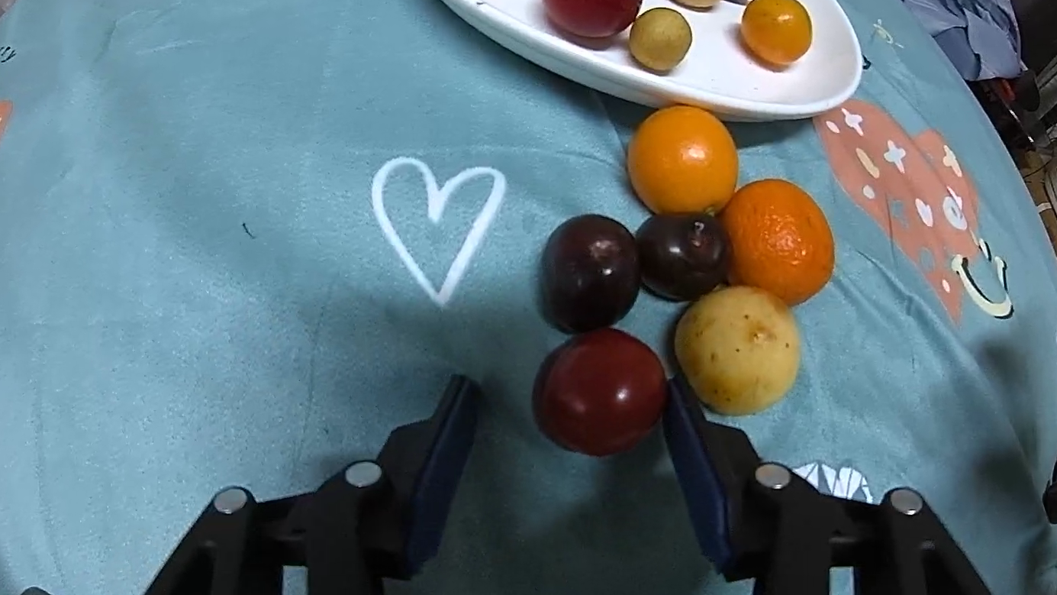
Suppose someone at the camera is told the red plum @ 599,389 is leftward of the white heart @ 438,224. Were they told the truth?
No.
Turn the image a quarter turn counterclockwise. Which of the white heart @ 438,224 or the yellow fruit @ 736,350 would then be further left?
The white heart.
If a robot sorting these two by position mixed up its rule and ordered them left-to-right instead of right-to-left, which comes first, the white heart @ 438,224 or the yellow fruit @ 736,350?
The white heart.
